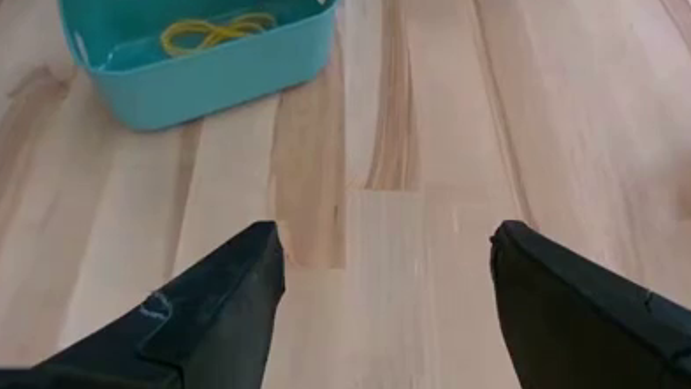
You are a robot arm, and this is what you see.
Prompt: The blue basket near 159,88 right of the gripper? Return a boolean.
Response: False

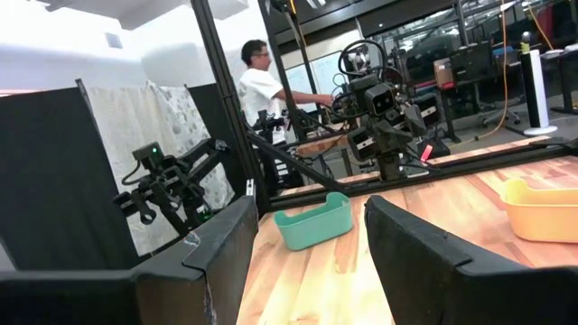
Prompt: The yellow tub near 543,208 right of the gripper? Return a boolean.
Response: True

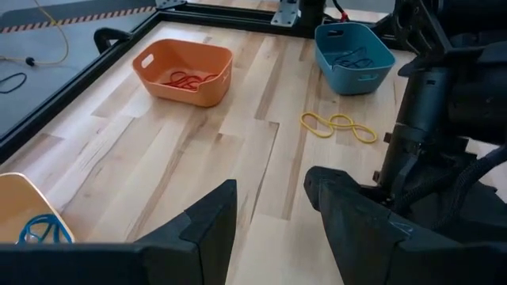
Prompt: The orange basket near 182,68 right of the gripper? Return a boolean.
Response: False

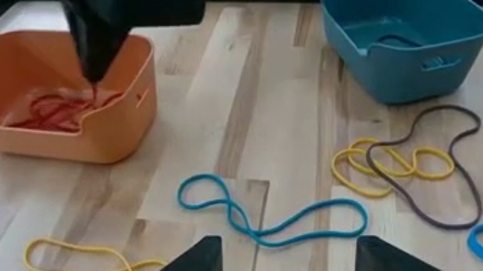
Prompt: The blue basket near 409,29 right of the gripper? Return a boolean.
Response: True

